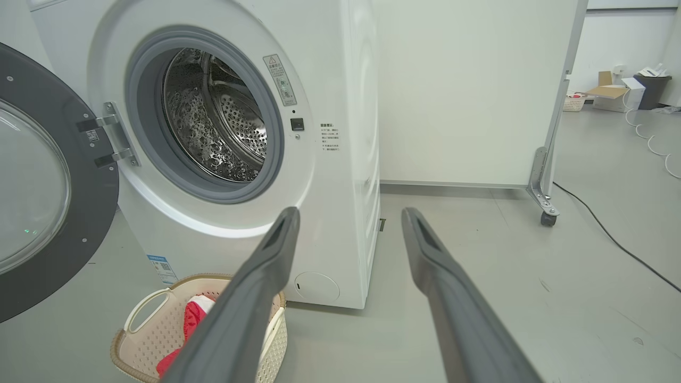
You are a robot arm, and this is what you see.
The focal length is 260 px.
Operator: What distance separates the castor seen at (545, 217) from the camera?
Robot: The castor seen at (545, 217) sits about 849 millimetres away.
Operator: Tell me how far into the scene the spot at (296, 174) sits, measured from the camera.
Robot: Its depth is about 480 millimetres.
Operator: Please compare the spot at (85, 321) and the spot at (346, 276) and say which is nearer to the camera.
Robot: The spot at (346, 276) is the nearer one.
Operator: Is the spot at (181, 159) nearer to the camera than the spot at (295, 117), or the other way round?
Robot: Looks like the spot at (295, 117).
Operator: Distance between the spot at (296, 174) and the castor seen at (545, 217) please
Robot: roughly 856 millimetres
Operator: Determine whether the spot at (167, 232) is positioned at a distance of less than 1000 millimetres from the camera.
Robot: yep
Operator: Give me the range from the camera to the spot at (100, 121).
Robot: The spot at (100, 121) sits about 479 millimetres away.
